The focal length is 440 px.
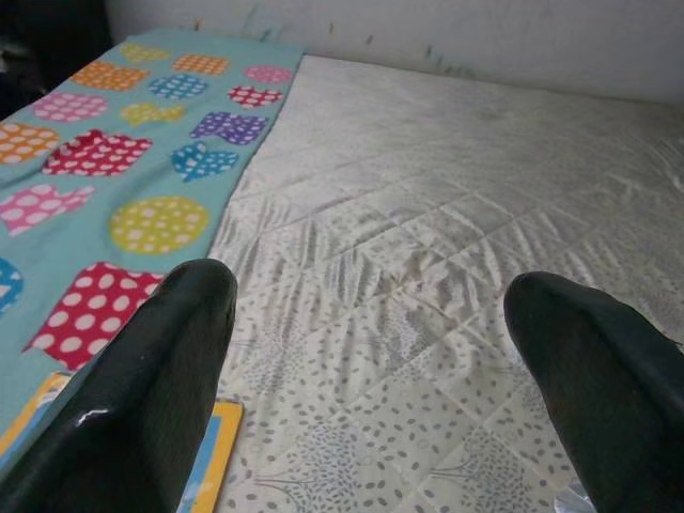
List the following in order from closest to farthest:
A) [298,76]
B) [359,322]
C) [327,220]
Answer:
1. [359,322]
2. [327,220]
3. [298,76]

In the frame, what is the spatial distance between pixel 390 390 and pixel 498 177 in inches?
22.48

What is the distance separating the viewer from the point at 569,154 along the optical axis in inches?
39.81

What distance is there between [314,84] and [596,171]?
2.343ft

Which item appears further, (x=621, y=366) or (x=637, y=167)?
(x=637, y=167)

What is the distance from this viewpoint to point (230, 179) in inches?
28.93

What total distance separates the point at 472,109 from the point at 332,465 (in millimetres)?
1026

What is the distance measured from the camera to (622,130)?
118.1 cm

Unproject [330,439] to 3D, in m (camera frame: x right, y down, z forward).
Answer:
(-0.012, 0.176, 0.410)

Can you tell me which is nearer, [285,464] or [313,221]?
[285,464]

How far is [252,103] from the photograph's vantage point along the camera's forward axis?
0.988 metres

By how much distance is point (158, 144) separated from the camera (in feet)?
2.568

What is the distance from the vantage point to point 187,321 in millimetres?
73

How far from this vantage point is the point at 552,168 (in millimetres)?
940

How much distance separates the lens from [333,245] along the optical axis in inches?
25.10

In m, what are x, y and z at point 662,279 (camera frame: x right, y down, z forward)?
(0.499, 0.039, 0.674)

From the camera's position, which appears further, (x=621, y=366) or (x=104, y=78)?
(x=104, y=78)

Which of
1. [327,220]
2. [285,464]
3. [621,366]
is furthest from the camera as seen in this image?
[327,220]

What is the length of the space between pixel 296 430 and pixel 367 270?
0.820ft

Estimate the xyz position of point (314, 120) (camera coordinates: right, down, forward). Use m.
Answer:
(-0.064, -0.299, 0.967)

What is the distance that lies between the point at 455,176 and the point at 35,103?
82.9cm

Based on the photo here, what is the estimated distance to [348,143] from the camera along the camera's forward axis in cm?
90.1

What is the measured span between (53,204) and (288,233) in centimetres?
33.5
